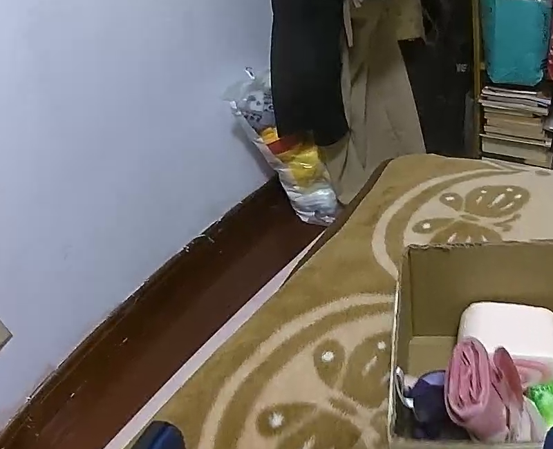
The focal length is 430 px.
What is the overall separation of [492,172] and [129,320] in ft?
3.125

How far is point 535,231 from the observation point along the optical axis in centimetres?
42.3

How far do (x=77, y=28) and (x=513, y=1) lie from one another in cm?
98.9

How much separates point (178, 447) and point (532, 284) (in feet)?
0.910

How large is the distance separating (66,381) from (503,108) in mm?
1356

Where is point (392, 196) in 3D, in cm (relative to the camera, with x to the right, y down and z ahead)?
(15.9, -4.1, 57.6)

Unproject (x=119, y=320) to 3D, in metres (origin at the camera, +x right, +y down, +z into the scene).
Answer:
(-0.431, 0.238, 1.075)

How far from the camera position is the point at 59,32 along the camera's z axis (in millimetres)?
805

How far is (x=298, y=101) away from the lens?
3.510 ft

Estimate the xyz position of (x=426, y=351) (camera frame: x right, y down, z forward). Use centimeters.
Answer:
(12.3, 10.4, 32.5)

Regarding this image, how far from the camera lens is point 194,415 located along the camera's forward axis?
35.2 cm

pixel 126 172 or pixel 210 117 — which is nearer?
pixel 126 172

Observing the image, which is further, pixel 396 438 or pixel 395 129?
pixel 395 129

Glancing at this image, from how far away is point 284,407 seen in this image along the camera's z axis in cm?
33.5

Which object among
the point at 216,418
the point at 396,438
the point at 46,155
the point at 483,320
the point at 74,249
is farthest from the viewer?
the point at 74,249

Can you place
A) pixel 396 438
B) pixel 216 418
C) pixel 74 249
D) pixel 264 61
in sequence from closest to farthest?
pixel 396 438
pixel 216 418
pixel 74 249
pixel 264 61

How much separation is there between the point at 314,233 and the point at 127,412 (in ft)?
2.547

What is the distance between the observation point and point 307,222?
1361 millimetres

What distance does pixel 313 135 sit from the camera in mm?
1139

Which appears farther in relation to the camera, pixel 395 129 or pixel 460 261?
pixel 395 129

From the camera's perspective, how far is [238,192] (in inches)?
52.24

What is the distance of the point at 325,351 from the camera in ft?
1.228

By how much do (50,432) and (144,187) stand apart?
68.4 centimetres
